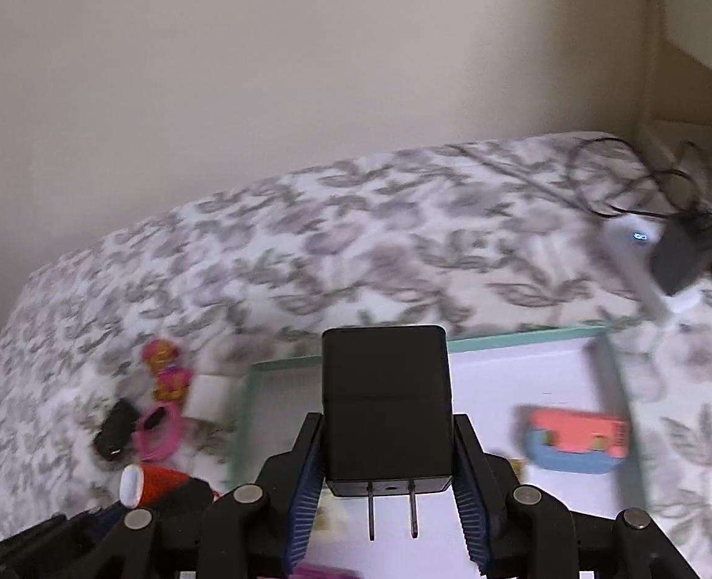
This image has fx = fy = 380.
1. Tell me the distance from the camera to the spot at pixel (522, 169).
41.8 centimetres
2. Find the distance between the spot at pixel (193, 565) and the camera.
6.2 centimetres
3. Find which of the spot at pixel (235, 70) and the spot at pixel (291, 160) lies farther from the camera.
the spot at pixel (291, 160)
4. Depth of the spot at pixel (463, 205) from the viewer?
40.2 centimetres
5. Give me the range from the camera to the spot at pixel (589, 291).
29.8 centimetres
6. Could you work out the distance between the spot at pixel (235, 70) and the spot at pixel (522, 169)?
40.3 centimetres
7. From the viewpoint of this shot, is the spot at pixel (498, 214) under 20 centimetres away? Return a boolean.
false
